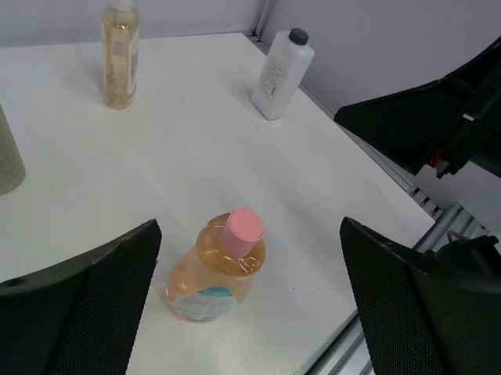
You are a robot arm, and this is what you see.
[request] Which is nearer to the fingers' tips: the cap located at column 243, row 230 or the orange bottle located at column 209, row 281?
[reply] cap
